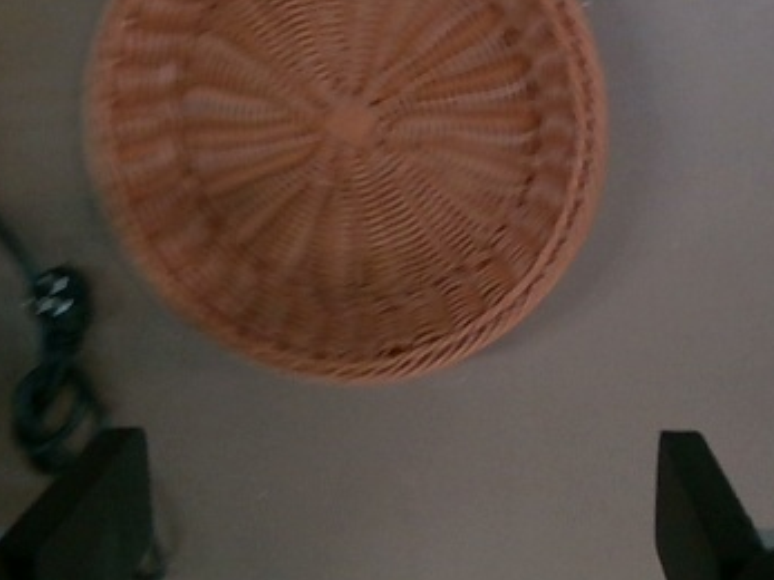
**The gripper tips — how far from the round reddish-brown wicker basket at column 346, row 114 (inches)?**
15 in

